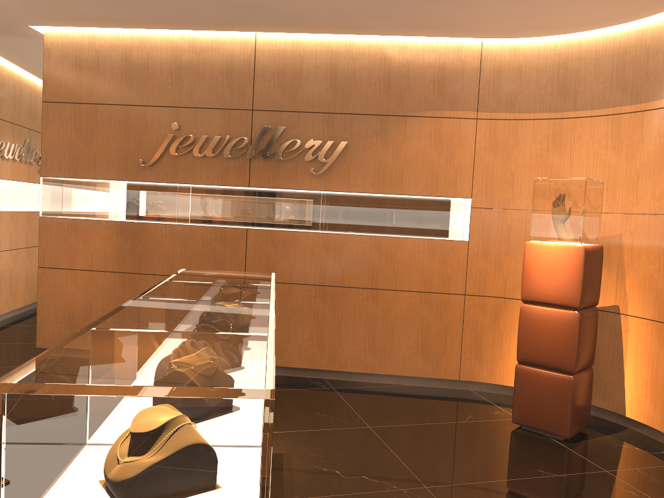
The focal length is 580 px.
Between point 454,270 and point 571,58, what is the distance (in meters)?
2.15

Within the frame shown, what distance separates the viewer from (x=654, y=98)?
4563 mm

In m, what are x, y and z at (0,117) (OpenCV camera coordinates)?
(-4.14, -1.64, 7.20)

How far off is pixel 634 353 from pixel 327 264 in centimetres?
275

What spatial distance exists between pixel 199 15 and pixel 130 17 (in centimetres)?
69

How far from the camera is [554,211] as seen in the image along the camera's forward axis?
4.41 meters

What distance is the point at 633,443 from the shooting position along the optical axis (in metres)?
4.41

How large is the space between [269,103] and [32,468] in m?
4.71

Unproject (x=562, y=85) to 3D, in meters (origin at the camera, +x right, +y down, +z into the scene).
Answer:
(2.06, -1.46, 5.14)

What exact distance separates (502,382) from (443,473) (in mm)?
1976

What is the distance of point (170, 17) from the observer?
516 cm

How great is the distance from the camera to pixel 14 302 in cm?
783

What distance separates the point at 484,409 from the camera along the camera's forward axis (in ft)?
16.5

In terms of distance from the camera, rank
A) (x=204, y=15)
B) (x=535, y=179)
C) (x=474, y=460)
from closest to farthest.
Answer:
(x=474, y=460) < (x=535, y=179) < (x=204, y=15)

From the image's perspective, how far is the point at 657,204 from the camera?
14.8 feet

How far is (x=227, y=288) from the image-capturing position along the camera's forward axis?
2.87m

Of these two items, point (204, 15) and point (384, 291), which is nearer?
point (204, 15)

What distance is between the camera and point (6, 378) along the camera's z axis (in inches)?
49.4

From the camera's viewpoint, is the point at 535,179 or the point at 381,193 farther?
the point at 381,193

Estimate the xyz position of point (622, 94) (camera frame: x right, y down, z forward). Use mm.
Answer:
(2424, -1284, 4794)

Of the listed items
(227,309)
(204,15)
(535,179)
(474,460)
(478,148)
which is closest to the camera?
(227,309)

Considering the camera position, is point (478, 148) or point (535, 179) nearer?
point (535, 179)

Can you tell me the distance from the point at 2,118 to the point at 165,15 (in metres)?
3.45
